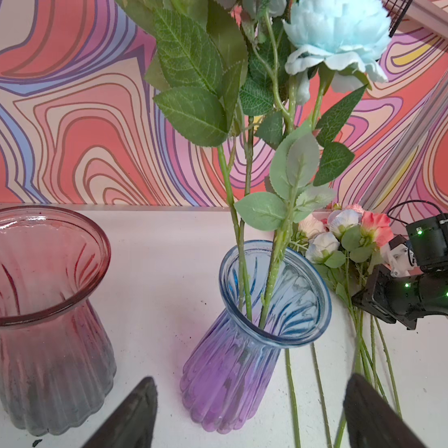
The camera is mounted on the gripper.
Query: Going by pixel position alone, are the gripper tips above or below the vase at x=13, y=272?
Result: Below
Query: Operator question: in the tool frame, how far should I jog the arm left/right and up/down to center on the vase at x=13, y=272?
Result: Left: 7.2 inches / down: 1.2 inches
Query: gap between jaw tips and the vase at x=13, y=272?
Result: Approx. 8.7 inches
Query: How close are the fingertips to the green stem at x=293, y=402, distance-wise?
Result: Approx. 13.6 inches
